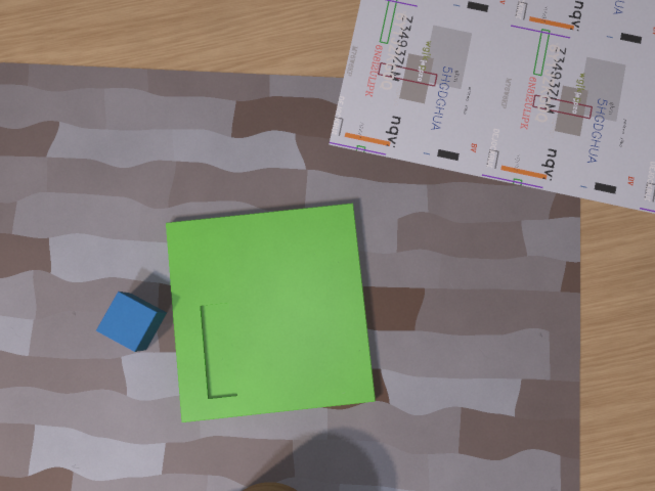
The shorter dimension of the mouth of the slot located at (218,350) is 2.1 centimeters.
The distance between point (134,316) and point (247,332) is 7.8 centimeters.
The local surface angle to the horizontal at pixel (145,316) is 1 degree.
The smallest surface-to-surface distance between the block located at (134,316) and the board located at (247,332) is 0.6 centimeters.
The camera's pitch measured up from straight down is 7 degrees.
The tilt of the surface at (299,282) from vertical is 90 degrees.
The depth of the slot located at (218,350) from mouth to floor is 0.4 centimeters.
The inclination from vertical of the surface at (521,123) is 90 degrees.
